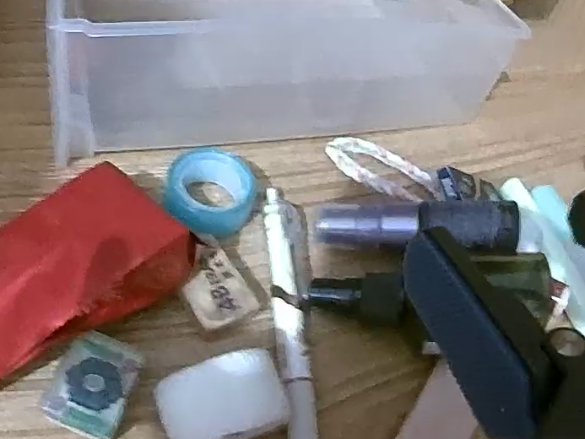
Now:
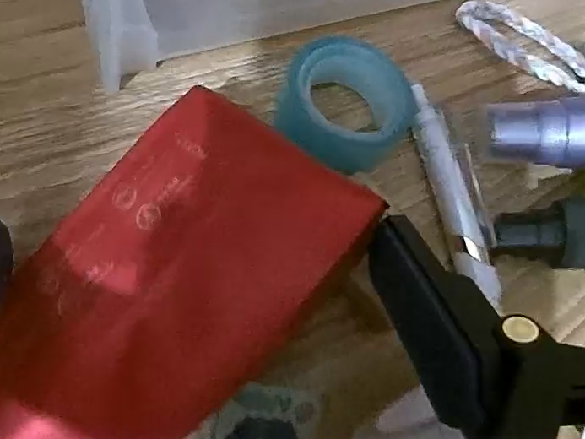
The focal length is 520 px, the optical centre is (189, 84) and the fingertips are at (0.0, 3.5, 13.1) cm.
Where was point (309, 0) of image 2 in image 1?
[214, 125]
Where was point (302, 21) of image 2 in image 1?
[208, 139]
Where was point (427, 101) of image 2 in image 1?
[278, 199]
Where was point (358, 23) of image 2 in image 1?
[250, 146]
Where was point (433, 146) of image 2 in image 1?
[270, 227]
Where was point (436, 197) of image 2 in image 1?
[270, 260]
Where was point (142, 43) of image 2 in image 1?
[83, 137]
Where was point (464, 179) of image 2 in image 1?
[292, 251]
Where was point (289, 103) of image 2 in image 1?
[167, 186]
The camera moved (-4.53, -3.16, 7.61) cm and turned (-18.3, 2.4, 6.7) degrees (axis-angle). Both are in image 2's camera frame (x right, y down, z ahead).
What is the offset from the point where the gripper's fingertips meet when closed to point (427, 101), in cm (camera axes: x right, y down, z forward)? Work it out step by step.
In image 1: (278, 199)
Lens distortion: too large to triangulate
Depth by eye ≈ 15.3 cm
Right of the camera ≈ 7.6 cm
Down from the camera ≈ 0.6 cm
Offset = (right, down, depth) - fingertips = (7.6, 0.6, 15.3) - (0.0, 3.5, 13.1) = (7.6, -2.9, 2.2) cm
Between the fingers? no
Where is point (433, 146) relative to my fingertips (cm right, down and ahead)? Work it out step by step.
In image 1: (270, 227)
Lens distortion: too large to triangulate
Depth by eye ≈ 14.4 cm
Right of the camera ≈ 7.4 cm
Down from the camera ≈ 1.9 cm
Offset = (right, down, depth) - fingertips = (7.4, 1.9, 14.4) - (0.0, 3.5, 13.1) = (7.4, -1.6, 1.3) cm
Between the fingers? no
